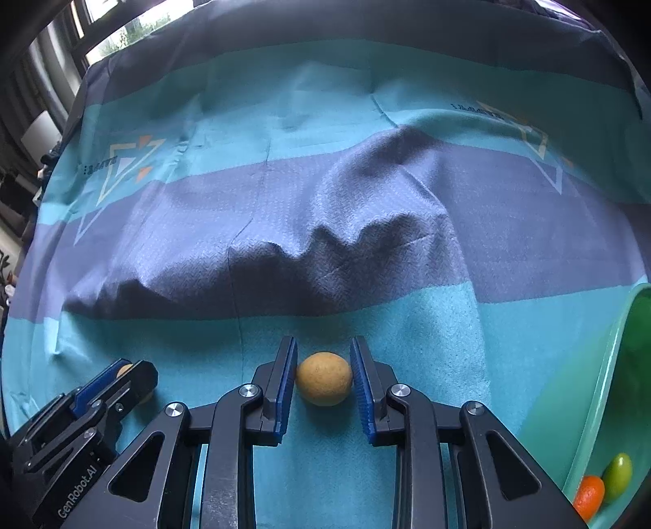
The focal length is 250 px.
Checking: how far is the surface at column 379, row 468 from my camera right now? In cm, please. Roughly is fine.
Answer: about 10 cm
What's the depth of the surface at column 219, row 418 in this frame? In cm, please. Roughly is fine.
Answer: about 6 cm
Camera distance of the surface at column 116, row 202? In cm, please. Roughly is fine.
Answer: about 22 cm
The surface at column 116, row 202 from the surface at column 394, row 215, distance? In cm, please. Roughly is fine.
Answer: about 31 cm
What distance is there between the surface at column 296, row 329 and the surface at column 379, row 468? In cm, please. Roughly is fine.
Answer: about 9 cm
